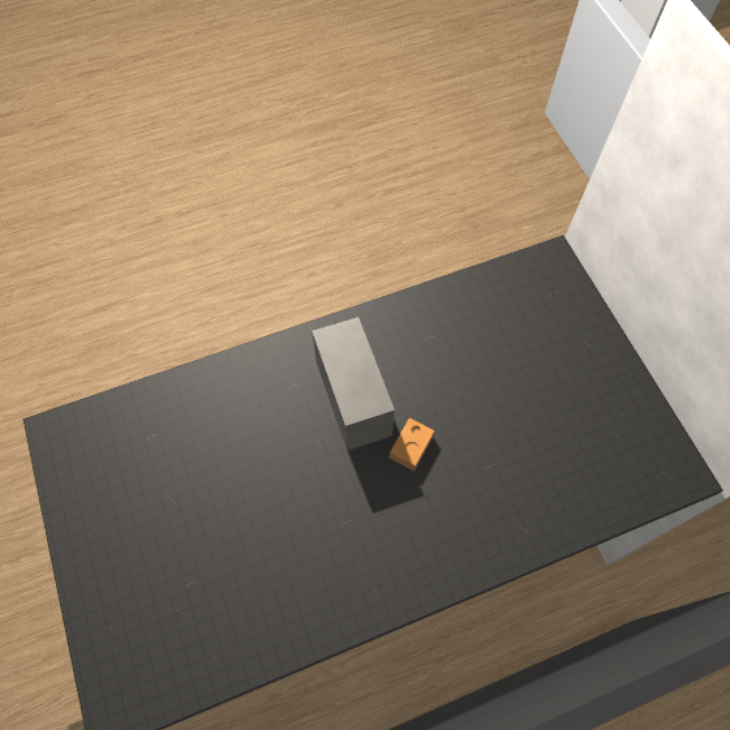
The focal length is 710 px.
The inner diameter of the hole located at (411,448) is 0.023 metres.
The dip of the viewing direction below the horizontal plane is 65°.
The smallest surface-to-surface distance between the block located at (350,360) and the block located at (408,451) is 0.014 metres.
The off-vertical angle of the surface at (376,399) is 90°.
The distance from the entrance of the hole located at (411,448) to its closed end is 0.003 metres.
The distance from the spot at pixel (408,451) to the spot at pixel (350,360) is 0.175 metres.
